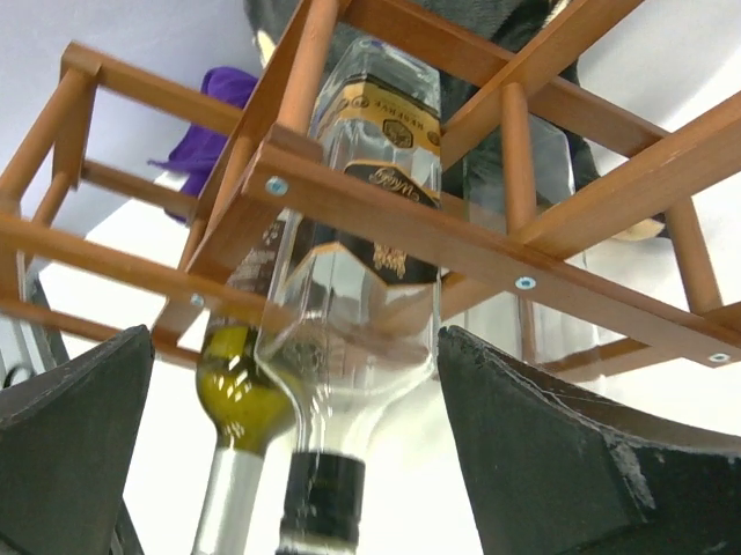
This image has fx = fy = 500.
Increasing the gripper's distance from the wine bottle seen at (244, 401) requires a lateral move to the right.
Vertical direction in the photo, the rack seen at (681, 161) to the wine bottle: down.
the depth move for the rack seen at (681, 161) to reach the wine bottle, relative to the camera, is farther
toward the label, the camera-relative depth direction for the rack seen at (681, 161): farther
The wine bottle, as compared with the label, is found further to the left in the image.
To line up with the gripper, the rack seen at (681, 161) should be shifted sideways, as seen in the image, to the left.
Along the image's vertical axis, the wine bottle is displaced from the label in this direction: down.
